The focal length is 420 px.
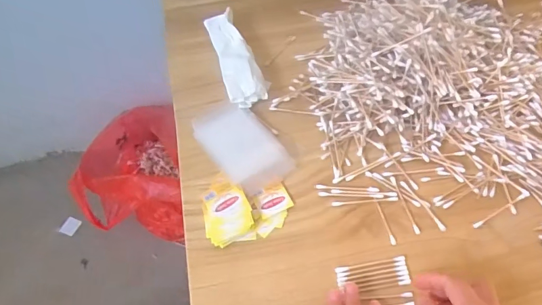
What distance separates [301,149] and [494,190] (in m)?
0.225

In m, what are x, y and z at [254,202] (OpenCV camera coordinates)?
(-0.019, 0.057, 0.475)

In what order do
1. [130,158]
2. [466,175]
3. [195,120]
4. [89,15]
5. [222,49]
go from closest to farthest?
[466,175]
[195,120]
[222,49]
[130,158]
[89,15]

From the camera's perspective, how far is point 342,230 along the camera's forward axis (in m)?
0.450

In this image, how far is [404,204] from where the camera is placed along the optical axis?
18.10 inches

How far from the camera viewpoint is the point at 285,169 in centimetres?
49.5

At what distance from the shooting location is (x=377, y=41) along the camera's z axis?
529mm

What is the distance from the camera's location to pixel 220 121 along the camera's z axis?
0.528m

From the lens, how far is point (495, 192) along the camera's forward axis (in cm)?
45.9

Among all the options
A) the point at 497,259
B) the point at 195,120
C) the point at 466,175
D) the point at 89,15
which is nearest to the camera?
the point at 497,259

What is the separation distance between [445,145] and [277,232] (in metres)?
0.224

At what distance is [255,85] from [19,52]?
3.469ft

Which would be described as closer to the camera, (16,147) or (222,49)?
(222,49)

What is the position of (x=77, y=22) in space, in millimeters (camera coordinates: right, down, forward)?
(-649, -434, 1452)

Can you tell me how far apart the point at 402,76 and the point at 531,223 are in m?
0.214

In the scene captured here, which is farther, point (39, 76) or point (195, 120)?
point (39, 76)

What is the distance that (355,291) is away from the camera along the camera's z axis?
39.5 cm

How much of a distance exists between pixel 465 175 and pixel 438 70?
0.126 meters

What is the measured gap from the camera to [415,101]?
496 millimetres

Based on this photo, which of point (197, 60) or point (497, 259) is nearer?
point (497, 259)

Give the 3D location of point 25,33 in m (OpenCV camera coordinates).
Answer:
(-0.737, -0.356, 1.304)

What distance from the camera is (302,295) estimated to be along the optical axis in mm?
421

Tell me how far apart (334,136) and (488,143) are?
0.597 feet
